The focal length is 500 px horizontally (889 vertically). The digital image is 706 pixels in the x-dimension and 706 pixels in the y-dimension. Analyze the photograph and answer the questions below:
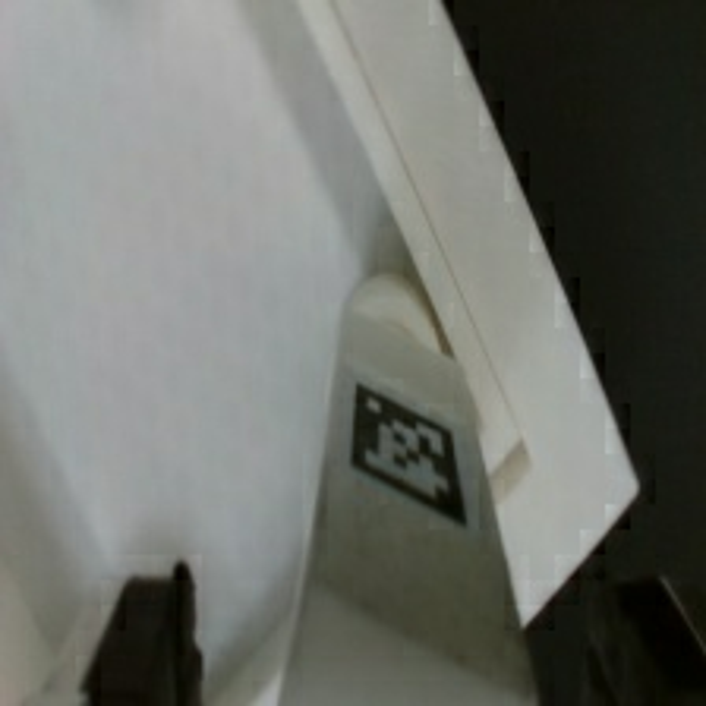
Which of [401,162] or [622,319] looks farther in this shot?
[622,319]

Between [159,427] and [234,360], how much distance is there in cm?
2.9

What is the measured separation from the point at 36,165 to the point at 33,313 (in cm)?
2.7

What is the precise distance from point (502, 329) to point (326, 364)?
0.185ft

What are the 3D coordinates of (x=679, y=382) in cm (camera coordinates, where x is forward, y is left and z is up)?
(15.3, -9.9, -0.6)

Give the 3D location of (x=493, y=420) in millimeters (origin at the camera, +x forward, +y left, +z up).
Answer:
(133, -36, -11)

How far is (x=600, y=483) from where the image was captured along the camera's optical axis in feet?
0.436

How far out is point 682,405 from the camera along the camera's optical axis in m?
0.154

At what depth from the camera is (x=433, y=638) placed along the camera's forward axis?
6.8 centimetres

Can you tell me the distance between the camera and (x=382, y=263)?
15.4cm

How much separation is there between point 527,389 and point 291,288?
7.2cm

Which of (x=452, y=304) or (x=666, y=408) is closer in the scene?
(x=452, y=304)

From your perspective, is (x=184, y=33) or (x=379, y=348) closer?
(x=379, y=348)

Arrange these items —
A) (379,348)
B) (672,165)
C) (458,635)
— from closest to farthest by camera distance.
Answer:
(458,635)
(379,348)
(672,165)

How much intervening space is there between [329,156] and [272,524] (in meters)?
0.070

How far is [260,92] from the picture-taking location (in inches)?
5.94

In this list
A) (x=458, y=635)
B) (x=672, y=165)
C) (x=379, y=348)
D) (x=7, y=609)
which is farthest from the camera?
(x=7, y=609)

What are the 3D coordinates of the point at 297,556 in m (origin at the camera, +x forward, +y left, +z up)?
(0.166, 0.020, -0.039)

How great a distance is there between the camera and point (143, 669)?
0.069 m

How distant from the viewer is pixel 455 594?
2.95 inches

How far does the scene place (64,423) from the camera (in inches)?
6.59

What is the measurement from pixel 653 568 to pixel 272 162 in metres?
0.141

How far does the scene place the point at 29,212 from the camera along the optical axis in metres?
0.161
